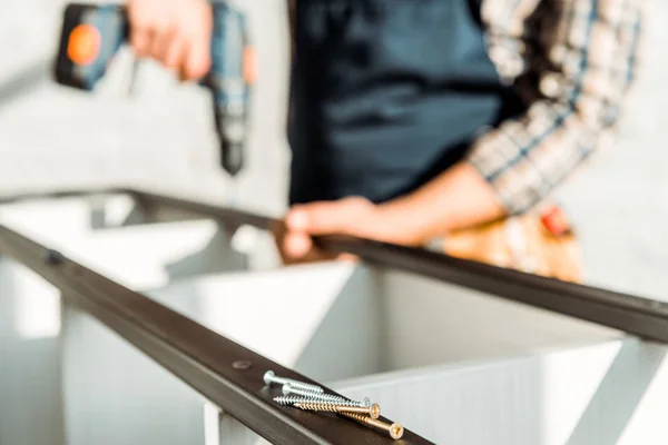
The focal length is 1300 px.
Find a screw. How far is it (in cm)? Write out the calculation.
Location: (306, 399)
Edge pixels: (274, 399), (359, 404)
Size in the image = √((359 − 274)² + (404 − 399)²) = 85 px
Physical size ≈ 4.1 cm
Depth = focal length × physical size / size in the image = 1300 × 4.1 / 85 = 62.7 cm
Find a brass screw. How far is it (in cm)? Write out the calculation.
Location: (341, 408)
Edge pixels: (294, 405), (380, 412)
Size in the image = √((380 − 294)² + (412 − 405)²) = 86 px
Physical size ≈ 4.0 cm
Depth = focal length × physical size / size in the image = 1300 × 4.0 / 86 = 60.5 cm
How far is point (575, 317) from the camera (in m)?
0.76
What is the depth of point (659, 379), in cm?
72.3
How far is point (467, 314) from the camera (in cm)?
84.9
